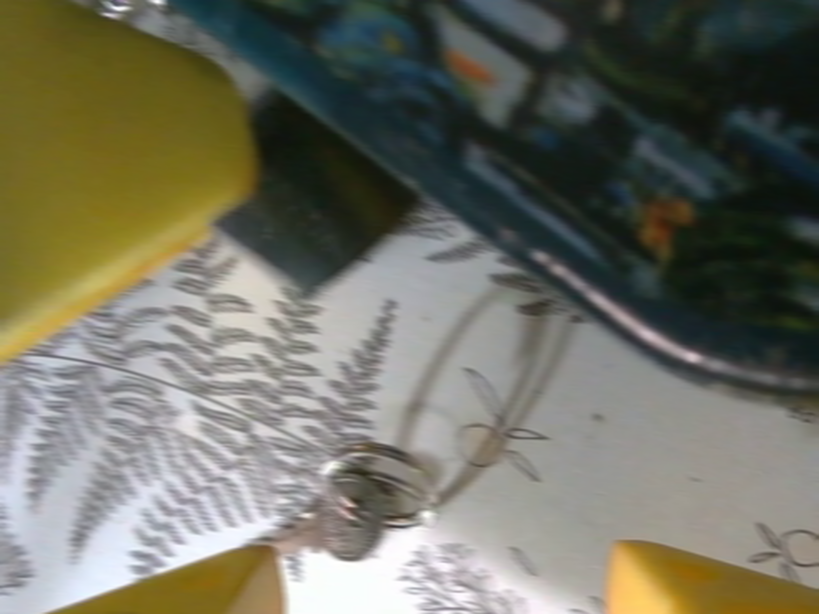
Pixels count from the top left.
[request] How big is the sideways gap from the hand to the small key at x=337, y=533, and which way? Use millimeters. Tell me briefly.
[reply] It comes to 21 millimeters left.
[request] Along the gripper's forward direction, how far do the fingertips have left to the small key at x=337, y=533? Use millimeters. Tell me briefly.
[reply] Estimated 29 millimeters.
